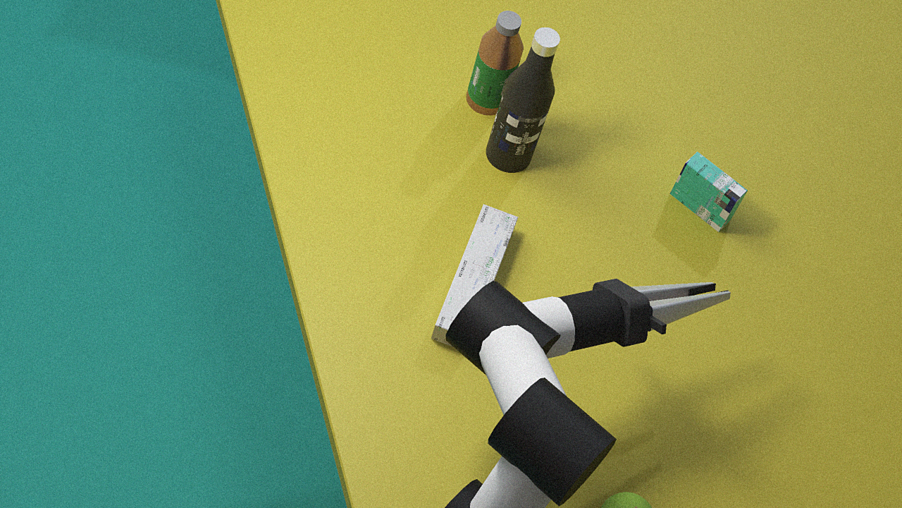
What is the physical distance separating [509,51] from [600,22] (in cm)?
26.4

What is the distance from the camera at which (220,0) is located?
194.0cm

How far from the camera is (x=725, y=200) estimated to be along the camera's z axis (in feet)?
5.981

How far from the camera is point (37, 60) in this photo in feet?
9.611

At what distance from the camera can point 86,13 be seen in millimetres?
3011

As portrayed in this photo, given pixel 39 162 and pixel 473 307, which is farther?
pixel 39 162

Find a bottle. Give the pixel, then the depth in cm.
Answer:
(495, 63), 182.2 cm

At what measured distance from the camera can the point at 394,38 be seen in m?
1.953

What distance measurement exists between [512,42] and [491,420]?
1.543 ft

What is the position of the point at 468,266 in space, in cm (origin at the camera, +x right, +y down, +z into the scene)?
(2.1, 1.5, 174.1)

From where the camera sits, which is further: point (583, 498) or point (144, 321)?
point (144, 321)

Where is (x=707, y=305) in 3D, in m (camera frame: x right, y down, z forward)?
(0.287, 0.057, 1.637)

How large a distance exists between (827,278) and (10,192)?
1.595 m

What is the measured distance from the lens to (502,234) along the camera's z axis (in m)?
1.773

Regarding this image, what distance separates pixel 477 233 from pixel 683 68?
0.439m

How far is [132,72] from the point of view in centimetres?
295.1

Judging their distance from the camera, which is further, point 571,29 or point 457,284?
point 571,29

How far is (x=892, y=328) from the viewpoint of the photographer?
1835mm
